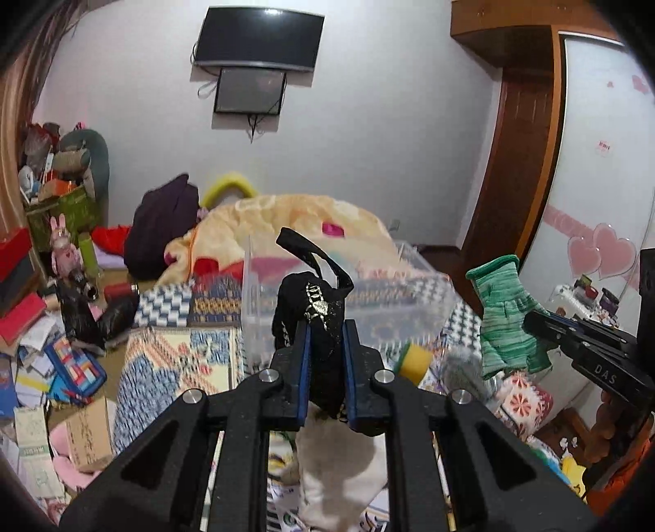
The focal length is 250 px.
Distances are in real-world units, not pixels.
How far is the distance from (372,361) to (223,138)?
5.235 feet

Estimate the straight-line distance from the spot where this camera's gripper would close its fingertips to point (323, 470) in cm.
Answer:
11.7

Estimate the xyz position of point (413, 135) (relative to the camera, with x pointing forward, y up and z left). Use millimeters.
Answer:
(1654, 976, -651)

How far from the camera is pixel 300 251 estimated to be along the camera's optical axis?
0.157 metres

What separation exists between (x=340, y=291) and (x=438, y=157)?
2111 millimetres

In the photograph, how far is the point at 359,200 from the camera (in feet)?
5.961

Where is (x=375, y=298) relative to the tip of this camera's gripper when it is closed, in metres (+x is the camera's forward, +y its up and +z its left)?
(0.245, -0.018, -0.073)

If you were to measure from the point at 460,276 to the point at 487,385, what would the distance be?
6.721 ft

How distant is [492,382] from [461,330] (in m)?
0.123

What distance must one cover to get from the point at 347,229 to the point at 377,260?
51.4 cm

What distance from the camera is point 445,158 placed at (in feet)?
6.013

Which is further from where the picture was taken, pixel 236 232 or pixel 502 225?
pixel 502 225

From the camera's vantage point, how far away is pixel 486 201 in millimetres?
1984

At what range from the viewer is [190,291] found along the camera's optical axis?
0.328 meters

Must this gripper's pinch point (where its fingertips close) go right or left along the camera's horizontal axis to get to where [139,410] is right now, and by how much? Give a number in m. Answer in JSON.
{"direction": "left", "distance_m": 0.185}

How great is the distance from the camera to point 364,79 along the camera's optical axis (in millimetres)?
1340

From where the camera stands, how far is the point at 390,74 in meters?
1.355

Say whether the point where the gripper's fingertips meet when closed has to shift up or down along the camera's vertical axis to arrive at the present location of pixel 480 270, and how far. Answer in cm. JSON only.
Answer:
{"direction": "up", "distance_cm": 2.9}

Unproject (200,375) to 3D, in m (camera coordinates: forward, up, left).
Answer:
(0.222, -0.117, 0.134)

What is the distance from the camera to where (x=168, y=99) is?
1.039 m

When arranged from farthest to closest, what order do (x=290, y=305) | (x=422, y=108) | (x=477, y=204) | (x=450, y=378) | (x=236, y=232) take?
(x=477, y=204)
(x=422, y=108)
(x=236, y=232)
(x=450, y=378)
(x=290, y=305)

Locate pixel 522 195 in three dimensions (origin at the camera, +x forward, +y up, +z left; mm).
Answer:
(1574, 575, -1626)

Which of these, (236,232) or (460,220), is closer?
(236,232)

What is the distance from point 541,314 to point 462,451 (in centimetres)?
17.9

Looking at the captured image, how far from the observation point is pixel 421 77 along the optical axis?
4.631 feet

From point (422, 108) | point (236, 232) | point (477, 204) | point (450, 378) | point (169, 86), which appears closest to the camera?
point (450, 378)
